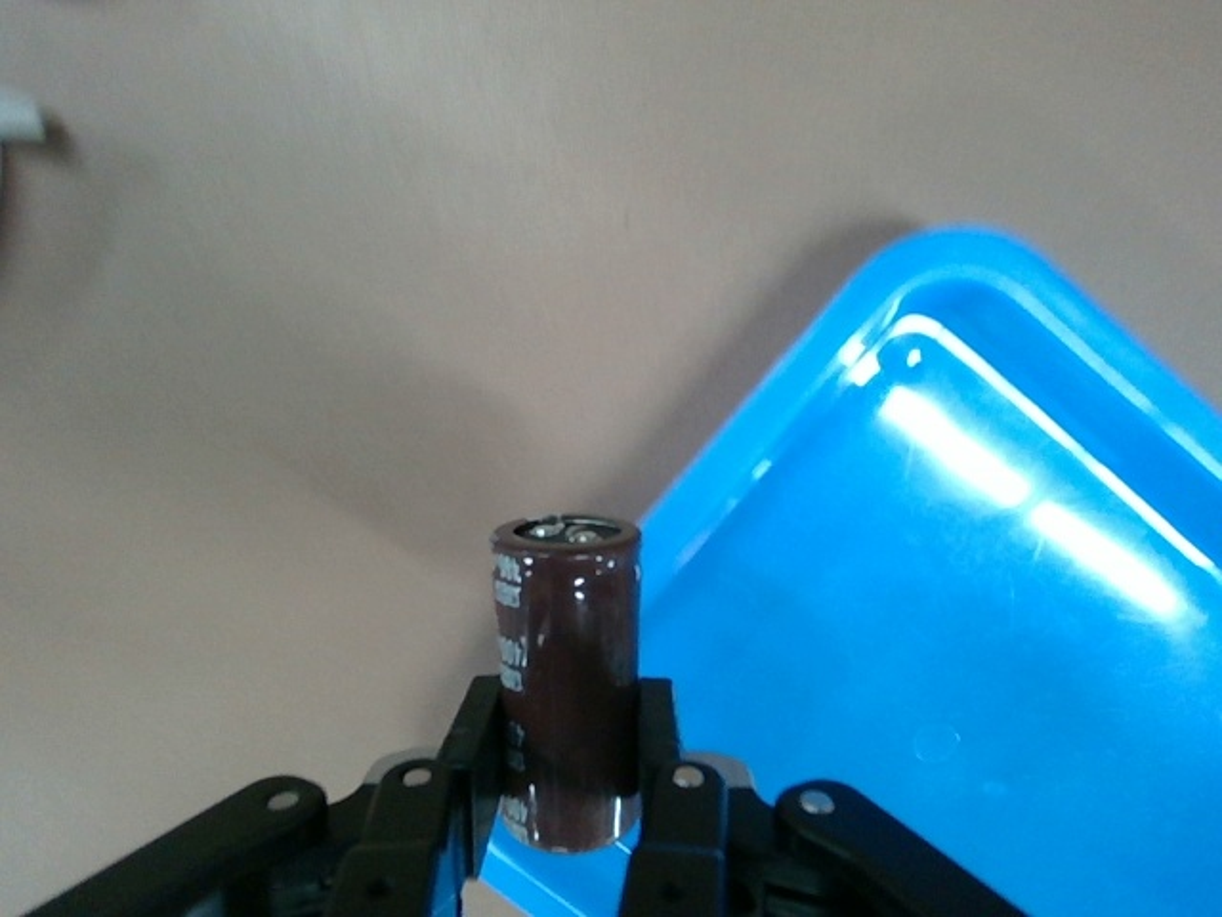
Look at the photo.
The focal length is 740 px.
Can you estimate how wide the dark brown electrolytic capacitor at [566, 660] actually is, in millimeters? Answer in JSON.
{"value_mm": 27}
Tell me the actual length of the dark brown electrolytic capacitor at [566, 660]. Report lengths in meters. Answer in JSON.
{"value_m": 0.07}
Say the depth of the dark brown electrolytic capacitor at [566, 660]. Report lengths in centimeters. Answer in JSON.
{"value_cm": 14}
